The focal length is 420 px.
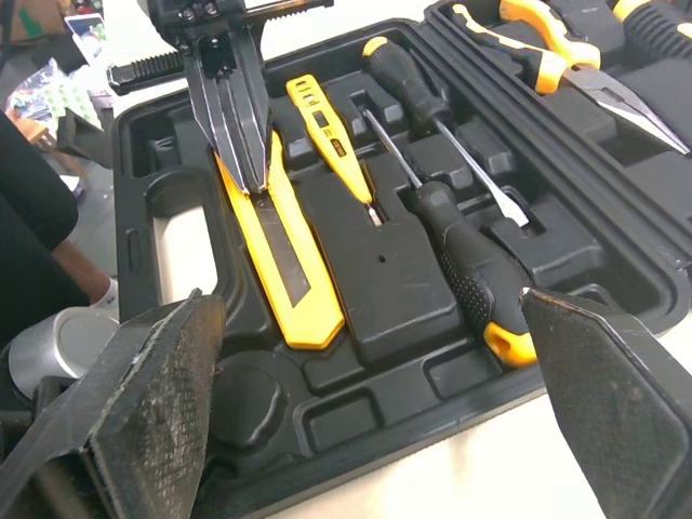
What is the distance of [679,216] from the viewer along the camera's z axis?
0.147 meters

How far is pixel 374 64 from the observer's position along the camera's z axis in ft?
0.791

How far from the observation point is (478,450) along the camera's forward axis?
0.421ft

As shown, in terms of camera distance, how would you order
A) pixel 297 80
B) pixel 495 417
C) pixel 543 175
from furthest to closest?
pixel 297 80
pixel 543 175
pixel 495 417

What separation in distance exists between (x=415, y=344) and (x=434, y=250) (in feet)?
0.135

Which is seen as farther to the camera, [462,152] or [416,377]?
[462,152]

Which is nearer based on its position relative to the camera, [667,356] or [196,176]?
[667,356]

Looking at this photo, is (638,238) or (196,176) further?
(196,176)

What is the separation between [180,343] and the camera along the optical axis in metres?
0.072

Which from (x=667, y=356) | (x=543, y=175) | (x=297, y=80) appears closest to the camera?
(x=667, y=356)

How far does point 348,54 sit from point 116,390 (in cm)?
24.5

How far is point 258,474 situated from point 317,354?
0.045 metres

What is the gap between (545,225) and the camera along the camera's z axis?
0.534 feet

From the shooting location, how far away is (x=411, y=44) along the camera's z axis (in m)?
0.247

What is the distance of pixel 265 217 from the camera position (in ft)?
0.618

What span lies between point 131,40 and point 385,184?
286 millimetres

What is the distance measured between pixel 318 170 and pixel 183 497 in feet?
0.557

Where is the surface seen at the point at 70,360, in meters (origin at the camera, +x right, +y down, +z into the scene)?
(-0.224, 0.080, 0.348)

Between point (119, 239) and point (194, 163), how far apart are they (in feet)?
0.186

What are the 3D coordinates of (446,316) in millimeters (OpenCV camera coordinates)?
(36, 19, 149)

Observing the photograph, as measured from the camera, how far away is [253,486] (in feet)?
0.391

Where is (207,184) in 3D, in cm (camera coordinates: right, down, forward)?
(-6.5, -3.8, 20.3)

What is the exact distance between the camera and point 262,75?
190 mm
